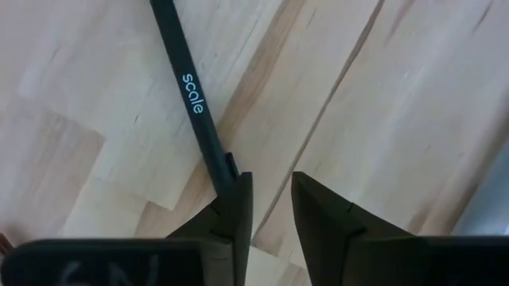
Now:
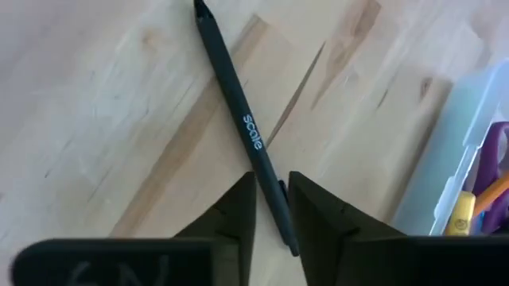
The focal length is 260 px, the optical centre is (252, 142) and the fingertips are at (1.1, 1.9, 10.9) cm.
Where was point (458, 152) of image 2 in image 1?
out of view
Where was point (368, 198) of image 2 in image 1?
[459, 140]
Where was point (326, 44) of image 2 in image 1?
out of view
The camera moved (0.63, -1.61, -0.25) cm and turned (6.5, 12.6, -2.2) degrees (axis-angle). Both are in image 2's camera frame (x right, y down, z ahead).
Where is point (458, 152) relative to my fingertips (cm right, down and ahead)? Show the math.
Match in image 1: out of view, so can't triangulate
Estimated depth ≈ 15.3 cm
Right of the camera ≈ 12.3 cm
Down from the camera ≈ 0.6 cm
Offset = (right, down, depth) - fingertips = (12.3, 0.6, 15.3) - (1.1, 1.9, 10.9) = (11.2, -1.3, 4.4) cm
Between the fingers? no
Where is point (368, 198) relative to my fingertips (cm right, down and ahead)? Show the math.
Match in image 1: (459, 140)
Lens distortion: small
With the camera's turn undone = (459, 140) rotated by (-6.5, -12.6, 2.2) degrees = (379, 174)
Shift in y = 174 - 198 = -24 px
Pixels from centre = 174 - 142 = 32 px
Depth = (focal length × move down - pixels from centre × move ahead) / shift = (260 × (-1.61) - 32 × (-0.25)) / (-24) = (-418.6 - (-8)) / (-24) = -410.6 / (-24) = 17.1 cm
Right of the camera = (x - centre x) × depth / focal length = (368 - 252) × 17.1 / 260 = 7.6 cm
Down from the camera = (y - centre y) × depth / focal length = (198 - 142) × 17.1 / 260 = 3.7 cm
Offset = (right, down, depth) - fingertips = (7.6, 3.7, 17.1) - (1.1, 1.9, 10.9) = (6.5, 1.8, 6.2) cm
Between the fingers? no
